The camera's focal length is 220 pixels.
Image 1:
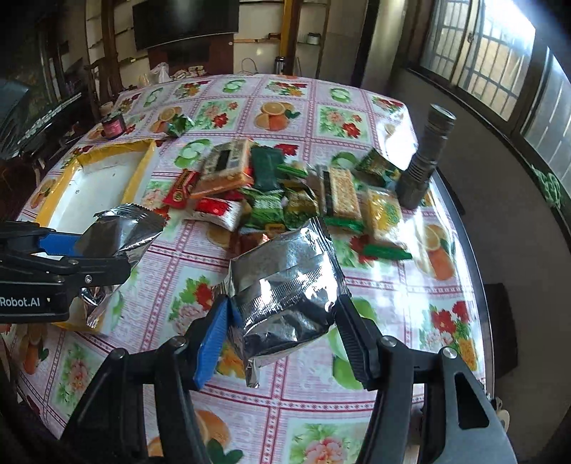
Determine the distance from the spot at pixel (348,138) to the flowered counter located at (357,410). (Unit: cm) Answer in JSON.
{"result_cm": 37.6}
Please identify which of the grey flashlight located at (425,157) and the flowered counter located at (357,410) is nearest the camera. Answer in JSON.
{"result": "flowered counter"}
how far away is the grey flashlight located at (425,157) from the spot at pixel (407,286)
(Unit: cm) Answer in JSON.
{"result_cm": 15.8}
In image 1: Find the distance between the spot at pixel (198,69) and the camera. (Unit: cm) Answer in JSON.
{"result_cm": 169.5}
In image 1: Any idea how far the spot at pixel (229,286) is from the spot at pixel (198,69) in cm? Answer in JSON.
{"result_cm": 260.5}
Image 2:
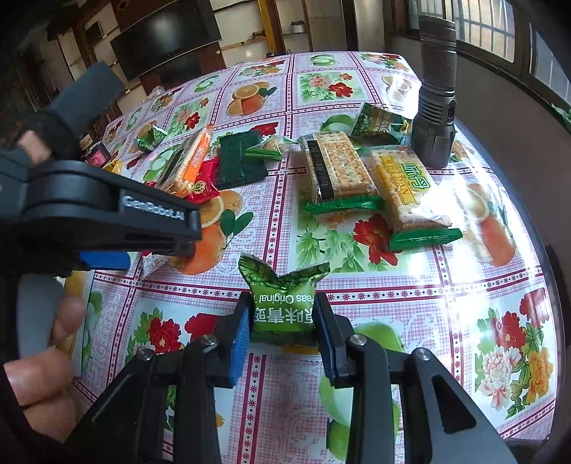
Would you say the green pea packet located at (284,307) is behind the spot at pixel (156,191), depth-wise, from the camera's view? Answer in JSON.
{"result": true}
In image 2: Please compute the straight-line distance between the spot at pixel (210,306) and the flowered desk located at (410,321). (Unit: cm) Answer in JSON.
{"result_cm": 12.7}
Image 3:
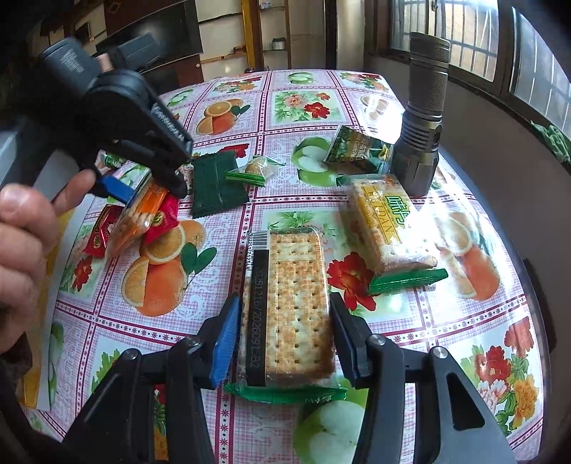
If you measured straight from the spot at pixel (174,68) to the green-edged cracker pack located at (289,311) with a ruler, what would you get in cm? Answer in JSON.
{"result_cm": 253.5}
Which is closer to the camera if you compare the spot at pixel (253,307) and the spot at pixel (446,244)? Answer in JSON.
{"result": "spot at pixel (253,307)"}
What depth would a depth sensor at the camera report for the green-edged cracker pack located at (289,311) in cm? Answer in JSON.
{"result_cm": 10.4}
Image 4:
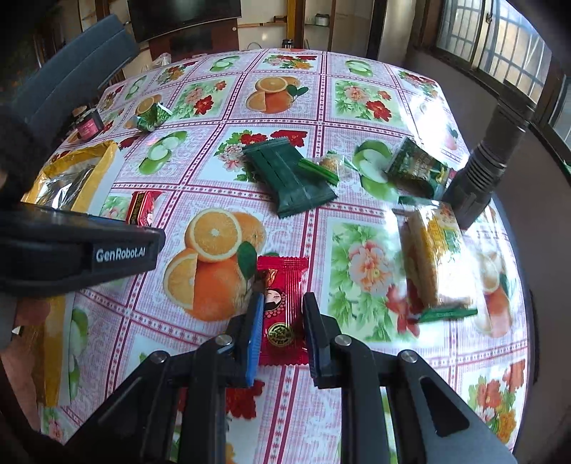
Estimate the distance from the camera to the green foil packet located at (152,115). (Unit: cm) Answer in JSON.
{"result_cm": 22.8}
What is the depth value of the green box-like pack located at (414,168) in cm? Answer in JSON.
{"result_cm": 18.1}
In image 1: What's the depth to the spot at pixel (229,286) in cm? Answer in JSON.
{"result_cm": 11.4}
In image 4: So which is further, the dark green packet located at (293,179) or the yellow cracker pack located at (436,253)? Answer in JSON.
{"result": "dark green packet"}
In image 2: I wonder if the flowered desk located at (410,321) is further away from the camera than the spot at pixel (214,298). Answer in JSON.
{"result": false}
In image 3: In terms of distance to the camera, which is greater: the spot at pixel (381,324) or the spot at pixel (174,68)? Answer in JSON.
{"result": "spot at pixel (174,68)"}
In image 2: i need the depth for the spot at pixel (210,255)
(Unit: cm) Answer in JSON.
{"result_cm": 16.0}
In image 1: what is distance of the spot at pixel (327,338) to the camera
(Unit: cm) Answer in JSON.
{"result_cm": 17.4}
